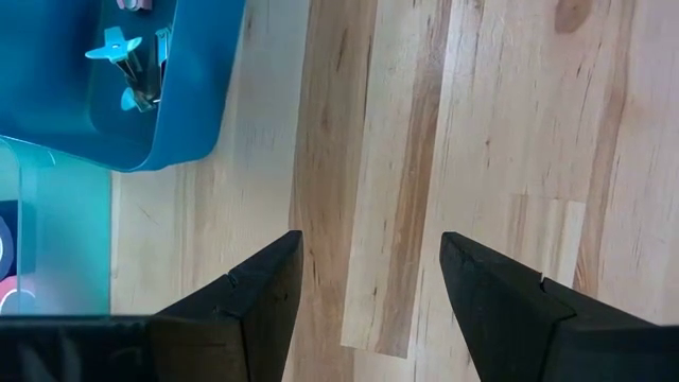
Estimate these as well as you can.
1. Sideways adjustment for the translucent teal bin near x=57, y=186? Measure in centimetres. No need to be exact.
The side offset from the fingertips to the translucent teal bin near x=57, y=186 works out to 19 cm left.
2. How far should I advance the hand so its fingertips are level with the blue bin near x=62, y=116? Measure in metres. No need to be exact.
The forward distance from the fingertips along the tool axis to the blue bin near x=62, y=116 is 0.15 m.
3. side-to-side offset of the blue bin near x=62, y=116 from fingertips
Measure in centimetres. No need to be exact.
The lateral offset of the blue bin near x=62, y=116 from the gripper fingertips is 21 cm left.
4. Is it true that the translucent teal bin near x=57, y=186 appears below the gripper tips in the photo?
No.
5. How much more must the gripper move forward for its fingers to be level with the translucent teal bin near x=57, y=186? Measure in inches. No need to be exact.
Along the gripper's pointing direction, the translucent teal bin near x=57, y=186 lies ahead of the fingertips by 4 in.
